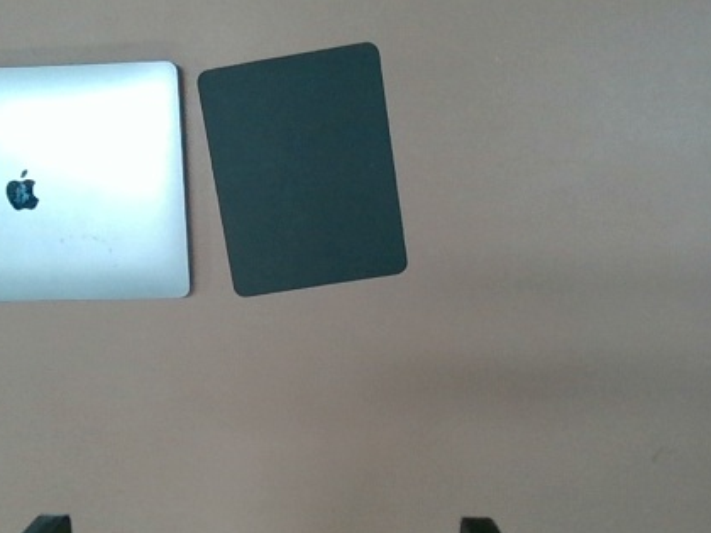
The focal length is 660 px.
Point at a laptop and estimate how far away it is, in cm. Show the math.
Pixel: (21, 185)
Edge pixels: (14, 68), (23, 300)
Size in pixels = √((23 - 14)² + (300 - 68)²) = 232 px
Real size ≈ 21.1 cm
Depth = focal length × real size / size in pixels = 660 × 21.1 / 232 = 60.0 cm
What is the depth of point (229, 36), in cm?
57.8
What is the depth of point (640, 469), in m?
0.64
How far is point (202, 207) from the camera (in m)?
0.61
